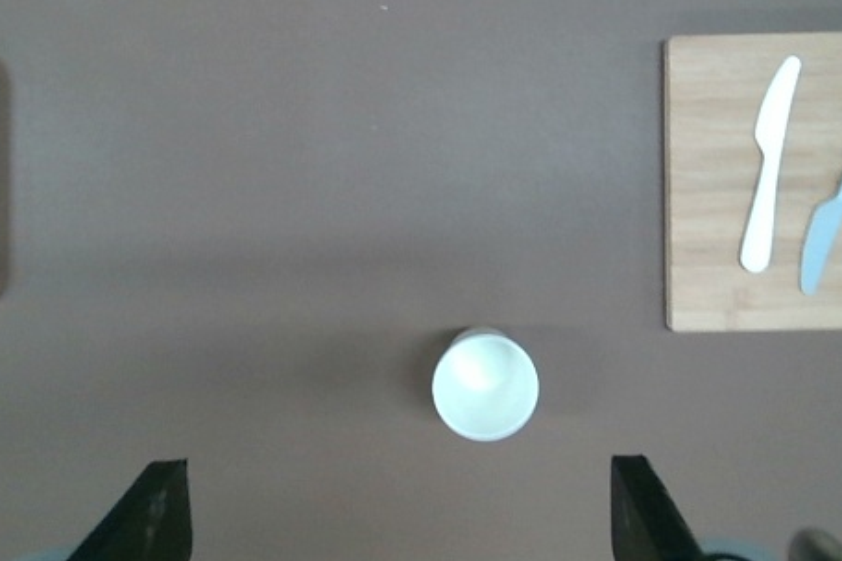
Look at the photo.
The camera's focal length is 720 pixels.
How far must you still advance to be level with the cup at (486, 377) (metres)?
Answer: About 0.390 metres
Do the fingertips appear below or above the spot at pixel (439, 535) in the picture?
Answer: Above
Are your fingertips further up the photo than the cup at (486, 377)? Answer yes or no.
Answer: No
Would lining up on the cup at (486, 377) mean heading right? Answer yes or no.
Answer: Yes
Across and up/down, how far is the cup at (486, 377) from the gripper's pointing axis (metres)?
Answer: Right by 0.046 metres, down by 0.119 metres
